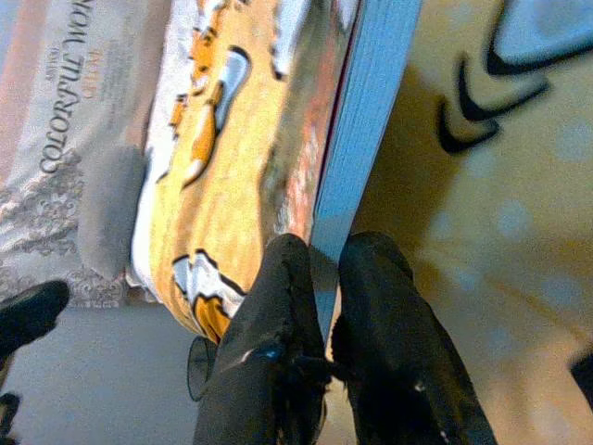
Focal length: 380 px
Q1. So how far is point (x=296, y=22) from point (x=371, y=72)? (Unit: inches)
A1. Somewhere around 8.2 inches.

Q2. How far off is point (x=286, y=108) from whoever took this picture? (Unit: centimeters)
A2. About 24.9 centimeters from the camera.

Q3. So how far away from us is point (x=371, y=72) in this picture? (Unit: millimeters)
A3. The depth is 73 millimeters.

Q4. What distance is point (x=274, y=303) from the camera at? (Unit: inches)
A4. Close to 2.7 inches.

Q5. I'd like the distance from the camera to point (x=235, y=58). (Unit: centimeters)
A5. 38.1 centimeters from the camera.

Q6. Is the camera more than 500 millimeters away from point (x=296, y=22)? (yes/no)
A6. No

